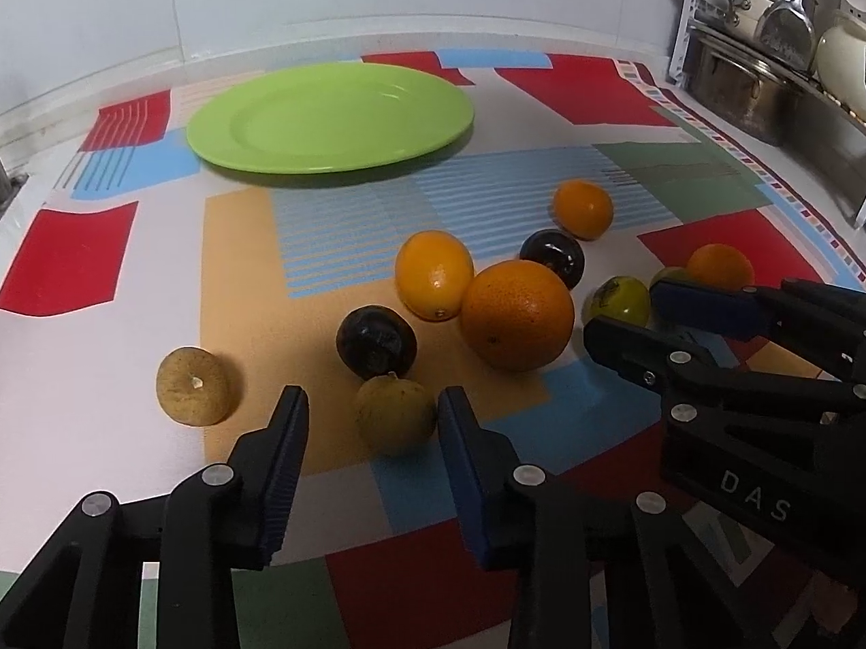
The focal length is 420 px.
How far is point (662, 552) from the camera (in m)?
0.049
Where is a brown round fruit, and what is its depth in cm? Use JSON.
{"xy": [194, 386], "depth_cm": 12.6}
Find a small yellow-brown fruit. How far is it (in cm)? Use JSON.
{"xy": [395, 422], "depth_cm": 12.0}
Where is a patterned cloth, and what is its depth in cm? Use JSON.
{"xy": [78, 271], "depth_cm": 19.6}
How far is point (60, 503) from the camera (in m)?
0.109
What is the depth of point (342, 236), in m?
0.210
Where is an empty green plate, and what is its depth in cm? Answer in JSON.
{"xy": [330, 118], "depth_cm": 30.6}
